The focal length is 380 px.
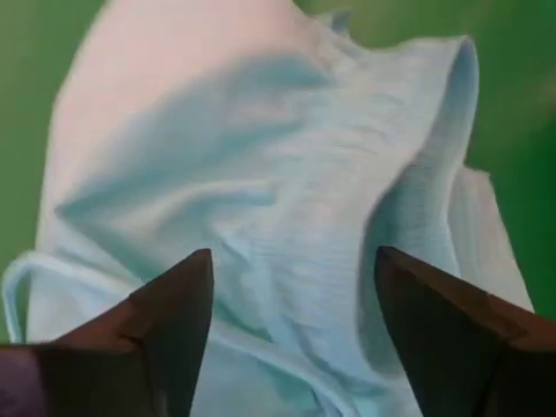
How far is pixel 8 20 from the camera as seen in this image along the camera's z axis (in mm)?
233

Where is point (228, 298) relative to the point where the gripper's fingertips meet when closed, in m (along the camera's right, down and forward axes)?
(-0.026, 0.023, 0.062)

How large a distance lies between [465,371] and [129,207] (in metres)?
0.160

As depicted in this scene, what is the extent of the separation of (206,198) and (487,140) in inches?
8.86

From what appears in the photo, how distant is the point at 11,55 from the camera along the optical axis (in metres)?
0.224

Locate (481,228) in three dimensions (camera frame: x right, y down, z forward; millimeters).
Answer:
(130, 13, 250)

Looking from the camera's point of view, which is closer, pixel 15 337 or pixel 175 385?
pixel 175 385

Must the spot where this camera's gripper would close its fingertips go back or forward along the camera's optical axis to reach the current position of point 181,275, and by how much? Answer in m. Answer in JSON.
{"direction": "back", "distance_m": 0.025}

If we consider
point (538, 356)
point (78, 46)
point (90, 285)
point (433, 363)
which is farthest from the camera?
point (78, 46)

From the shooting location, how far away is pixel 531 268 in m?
0.261

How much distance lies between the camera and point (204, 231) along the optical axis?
0.601 ft

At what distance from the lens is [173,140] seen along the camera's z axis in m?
0.191

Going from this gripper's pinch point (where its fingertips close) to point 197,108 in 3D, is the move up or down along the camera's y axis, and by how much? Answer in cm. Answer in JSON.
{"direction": "up", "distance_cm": 7.1}

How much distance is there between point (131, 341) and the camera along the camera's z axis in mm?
58

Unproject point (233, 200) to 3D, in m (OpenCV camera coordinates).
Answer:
(-0.023, -0.004, 0.187)

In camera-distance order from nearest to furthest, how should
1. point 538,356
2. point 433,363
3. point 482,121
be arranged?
point 538,356
point 433,363
point 482,121

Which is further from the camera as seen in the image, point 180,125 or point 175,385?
point 180,125

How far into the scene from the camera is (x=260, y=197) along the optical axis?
18.4 cm

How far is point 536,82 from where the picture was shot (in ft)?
1.080

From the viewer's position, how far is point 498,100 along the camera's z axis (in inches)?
12.24

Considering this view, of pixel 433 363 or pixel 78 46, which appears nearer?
pixel 433 363

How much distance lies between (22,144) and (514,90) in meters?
0.364

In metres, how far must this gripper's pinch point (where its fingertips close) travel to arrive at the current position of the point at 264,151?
0.107

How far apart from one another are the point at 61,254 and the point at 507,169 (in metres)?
0.300

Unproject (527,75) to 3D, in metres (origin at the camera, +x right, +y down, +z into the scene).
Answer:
(0.210, -0.112, 0.330)

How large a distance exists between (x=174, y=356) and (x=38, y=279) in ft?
0.473

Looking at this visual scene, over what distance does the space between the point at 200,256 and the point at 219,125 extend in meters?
0.118
